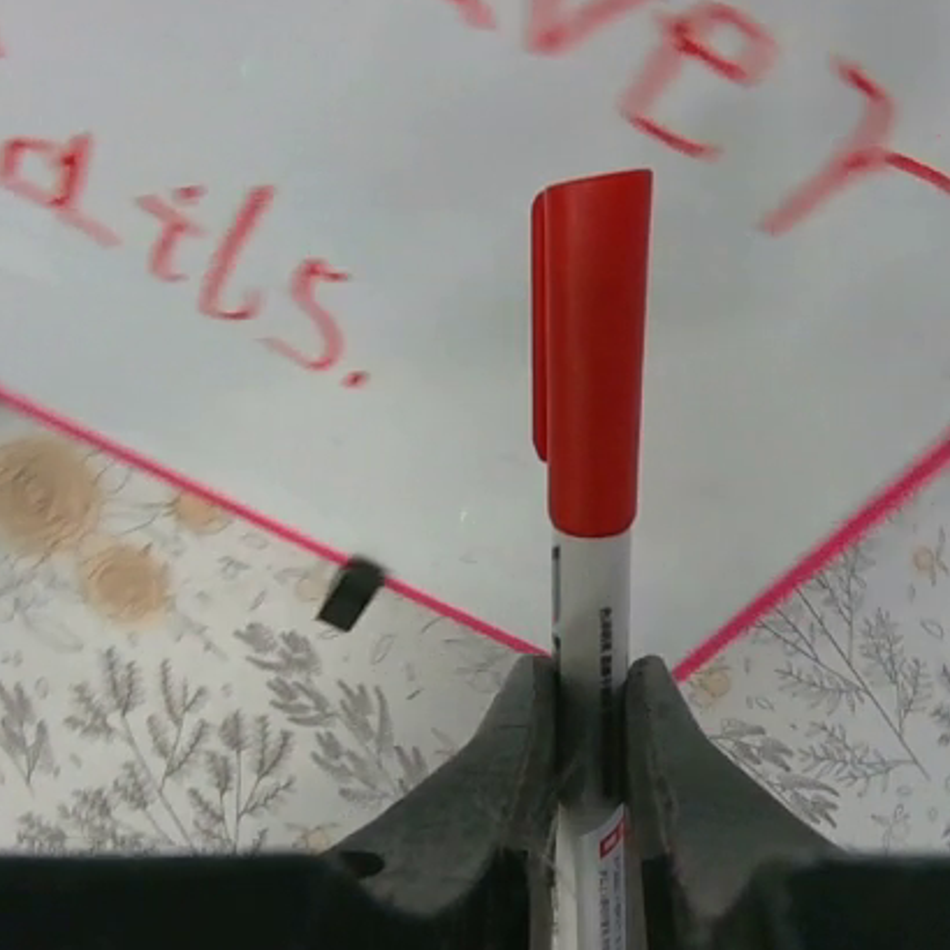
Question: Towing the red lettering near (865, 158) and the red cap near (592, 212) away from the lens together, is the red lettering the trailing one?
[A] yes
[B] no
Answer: [B] no

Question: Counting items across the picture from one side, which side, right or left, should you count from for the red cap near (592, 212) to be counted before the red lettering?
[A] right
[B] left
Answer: [B] left

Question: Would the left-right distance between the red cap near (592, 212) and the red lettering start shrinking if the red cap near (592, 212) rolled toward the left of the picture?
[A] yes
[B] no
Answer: [B] no

